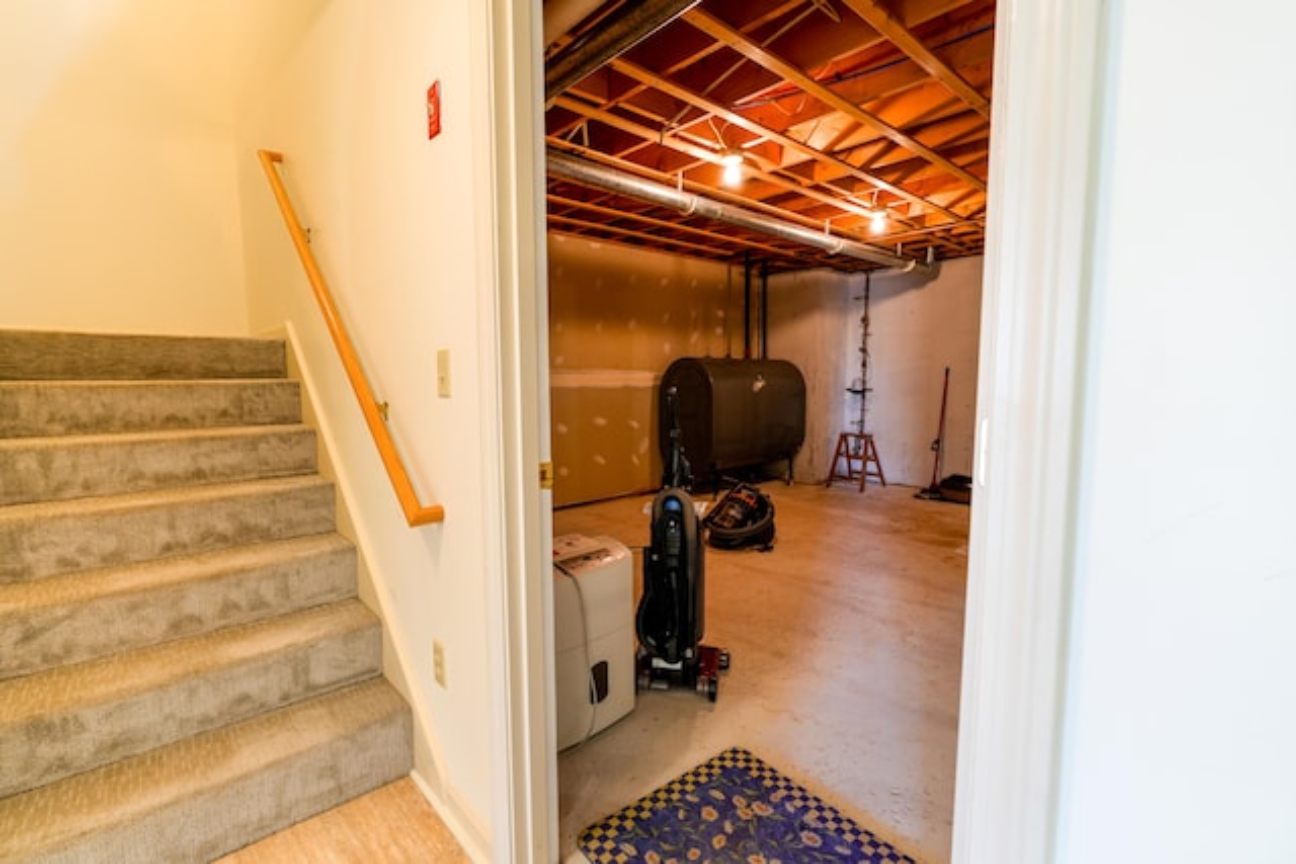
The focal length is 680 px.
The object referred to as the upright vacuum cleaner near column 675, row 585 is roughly four feet long.
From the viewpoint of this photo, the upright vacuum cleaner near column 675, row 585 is nine feet away.
